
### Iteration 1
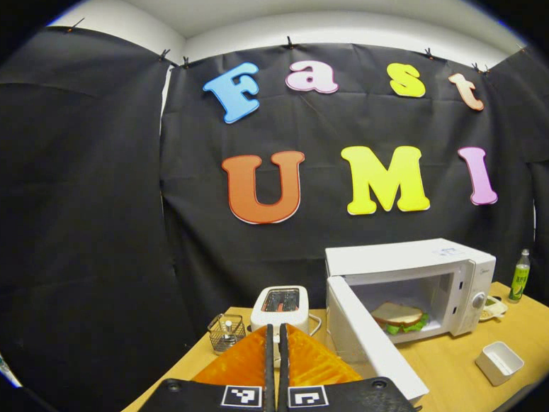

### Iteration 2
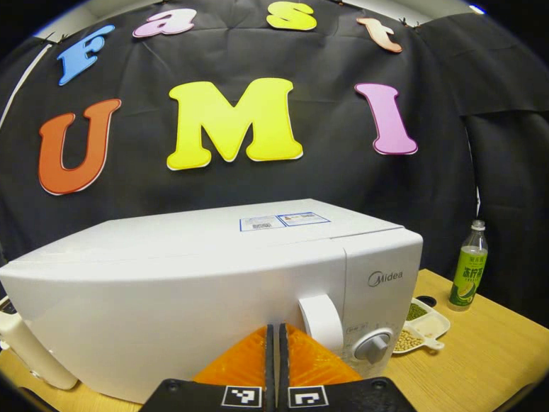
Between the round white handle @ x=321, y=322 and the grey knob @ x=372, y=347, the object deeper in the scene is the grey knob.
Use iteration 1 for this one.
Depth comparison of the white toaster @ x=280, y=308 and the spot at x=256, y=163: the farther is the spot at x=256, y=163.
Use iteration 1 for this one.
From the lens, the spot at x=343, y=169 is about 0.794m away.
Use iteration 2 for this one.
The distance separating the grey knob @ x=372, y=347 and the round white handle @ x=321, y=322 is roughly 0.084m.
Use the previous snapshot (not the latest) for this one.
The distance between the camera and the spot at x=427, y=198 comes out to 0.746m.
